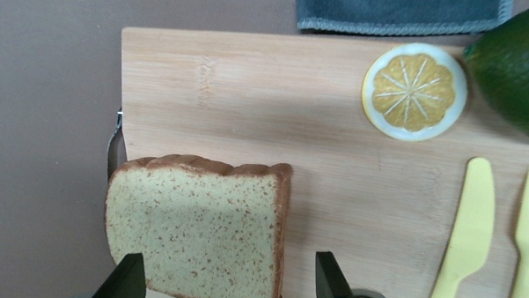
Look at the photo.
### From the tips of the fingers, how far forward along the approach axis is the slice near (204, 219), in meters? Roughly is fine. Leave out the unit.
0.08

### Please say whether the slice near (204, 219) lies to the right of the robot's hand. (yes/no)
No.

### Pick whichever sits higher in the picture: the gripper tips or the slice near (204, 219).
The slice near (204, 219).

